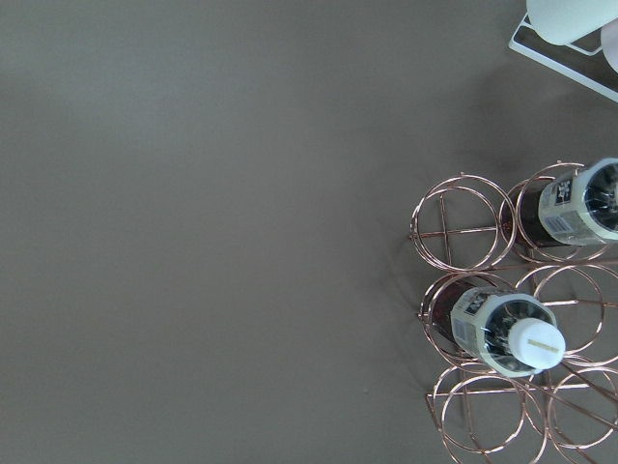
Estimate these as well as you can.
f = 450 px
Work out how far the surface at (x=433, y=25) is from the surface at (x=145, y=379).
A. 31.5 centimetres
B. 56.2 centimetres
C. 100.3 centimetres
-> B.
distance camera the surface at (x=145, y=379)
A. 55.2 centimetres
B. 570.2 centimetres
C. 261.8 centimetres
D. 120.3 centimetres
-> A.
What distance is the surface at (x=227, y=159) from the camera at?
A. 84.8 centimetres
B. 185.3 centimetres
C. 57.4 centimetres
D. 125.4 centimetres
-> C.
Give me the direct distance from the surface at (x=349, y=419) to the surface at (x=173, y=188).
A. 22.2 centimetres
B. 35.5 centimetres
-> B.
How much distance separates the camera from the surface at (x=349, y=419)?
A. 51.2 centimetres
B. 29.1 centimetres
-> A.
Depth estimate for the surface at (x=461, y=130), please.
A. 25.0 centimetres
B. 77.8 centimetres
C. 53.3 centimetres
D. 36.5 centimetres
-> C.
